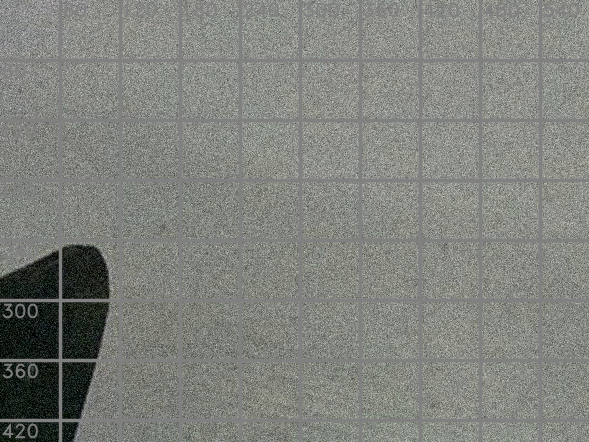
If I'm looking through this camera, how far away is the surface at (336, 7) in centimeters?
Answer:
Roughly 32.7 cm.
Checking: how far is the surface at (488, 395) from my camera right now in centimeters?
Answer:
Roughly 29.2 cm.
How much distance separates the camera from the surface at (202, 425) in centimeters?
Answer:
Roughly 27.5 cm.
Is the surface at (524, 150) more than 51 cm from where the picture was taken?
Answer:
Nope.
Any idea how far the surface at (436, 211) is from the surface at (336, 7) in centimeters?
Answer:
Roughly 8.6 cm.
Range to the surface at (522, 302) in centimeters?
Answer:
Roughly 30.4 cm.
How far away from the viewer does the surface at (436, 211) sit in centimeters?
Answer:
Roughly 30.9 cm.
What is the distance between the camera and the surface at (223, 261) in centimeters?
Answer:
Roughly 29.1 cm.
